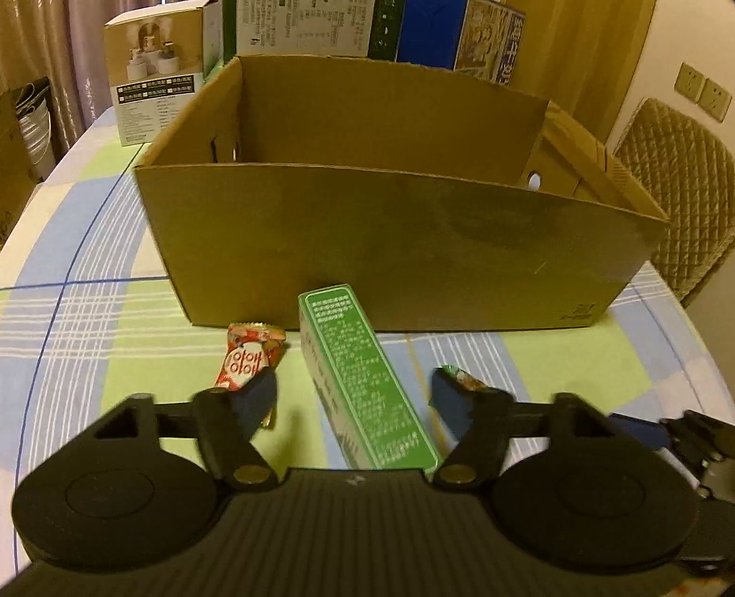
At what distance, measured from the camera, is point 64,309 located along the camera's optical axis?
0.21 meters

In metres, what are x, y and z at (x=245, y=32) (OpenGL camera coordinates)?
(-0.132, 0.291, -0.286)

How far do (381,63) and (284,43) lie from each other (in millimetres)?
126

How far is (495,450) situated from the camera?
0.07 metres

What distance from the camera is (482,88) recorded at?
11.80 inches

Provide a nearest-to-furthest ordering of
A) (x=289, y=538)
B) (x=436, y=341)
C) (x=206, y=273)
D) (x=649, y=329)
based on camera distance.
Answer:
1. (x=289, y=538)
2. (x=206, y=273)
3. (x=436, y=341)
4. (x=649, y=329)

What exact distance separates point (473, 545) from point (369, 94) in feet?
1.16

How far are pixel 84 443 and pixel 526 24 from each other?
847 mm

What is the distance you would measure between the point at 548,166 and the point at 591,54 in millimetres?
621

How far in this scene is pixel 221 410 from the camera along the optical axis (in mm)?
86

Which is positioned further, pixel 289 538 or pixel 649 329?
pixel 649 329

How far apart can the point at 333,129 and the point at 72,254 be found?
0.970 ft

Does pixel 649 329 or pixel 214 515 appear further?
pixel 649 329

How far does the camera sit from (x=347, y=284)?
7.90 inches

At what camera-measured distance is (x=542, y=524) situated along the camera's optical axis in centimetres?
4.4

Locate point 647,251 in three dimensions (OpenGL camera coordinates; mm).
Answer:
(210, 33, -200)

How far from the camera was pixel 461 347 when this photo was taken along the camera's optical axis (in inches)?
9.91

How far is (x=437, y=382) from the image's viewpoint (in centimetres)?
13.0

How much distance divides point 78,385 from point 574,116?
3.507 feet

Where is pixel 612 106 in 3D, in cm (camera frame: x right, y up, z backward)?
(70.5, 53.6, -70.7)

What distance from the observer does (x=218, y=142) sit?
9.51 inches

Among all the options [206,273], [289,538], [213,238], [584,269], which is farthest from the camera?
[584,269]

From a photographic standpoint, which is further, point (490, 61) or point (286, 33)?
point (490, 61)
